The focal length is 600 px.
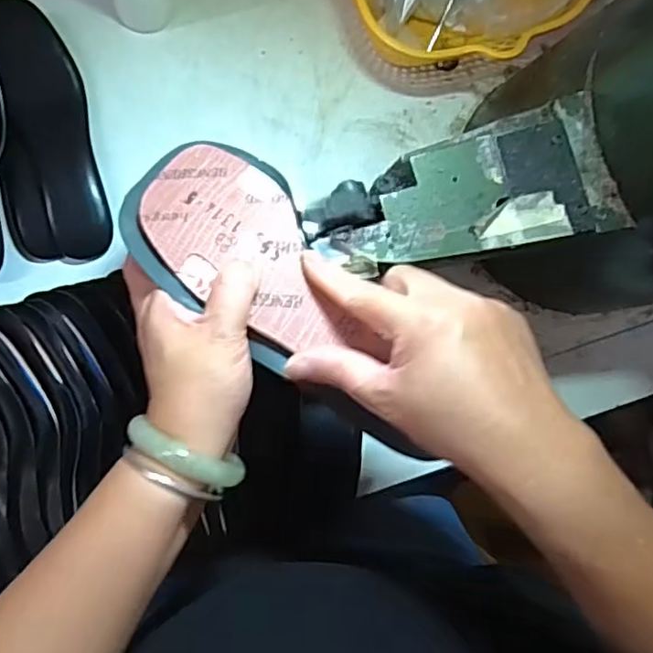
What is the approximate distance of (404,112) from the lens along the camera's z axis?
0.56 meters

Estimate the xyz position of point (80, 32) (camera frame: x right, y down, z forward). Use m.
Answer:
(-0.218, -0.258, 0.504)

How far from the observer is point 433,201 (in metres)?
0.37

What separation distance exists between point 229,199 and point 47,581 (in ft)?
0.75

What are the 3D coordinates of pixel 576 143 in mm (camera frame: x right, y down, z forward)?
(147, -111, 390)

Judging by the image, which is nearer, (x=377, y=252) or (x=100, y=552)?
(x=100, y=552)

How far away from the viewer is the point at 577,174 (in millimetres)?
388

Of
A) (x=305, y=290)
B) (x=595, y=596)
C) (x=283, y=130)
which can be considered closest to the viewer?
(x=595, y=596)

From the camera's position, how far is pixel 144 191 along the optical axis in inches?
13.98

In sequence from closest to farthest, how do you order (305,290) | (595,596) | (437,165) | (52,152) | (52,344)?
(595,596) < (305,290) < (437,165) < (52,344) < (52,152)

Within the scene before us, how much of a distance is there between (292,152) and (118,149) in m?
0.15

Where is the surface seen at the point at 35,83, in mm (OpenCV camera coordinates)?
(-245, -203, 475)

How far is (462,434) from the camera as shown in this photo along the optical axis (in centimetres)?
28.4

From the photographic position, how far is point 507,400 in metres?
0.28

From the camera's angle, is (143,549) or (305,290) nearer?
(143,549)

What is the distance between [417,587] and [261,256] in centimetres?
25.6

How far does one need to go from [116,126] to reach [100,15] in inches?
4.09

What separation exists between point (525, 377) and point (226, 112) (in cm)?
37.3

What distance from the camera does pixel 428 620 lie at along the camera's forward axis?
0.41m

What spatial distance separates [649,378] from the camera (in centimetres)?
60.7

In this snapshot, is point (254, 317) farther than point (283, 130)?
No

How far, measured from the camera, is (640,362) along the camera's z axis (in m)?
0.61

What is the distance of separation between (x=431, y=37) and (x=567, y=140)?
0.23 metres
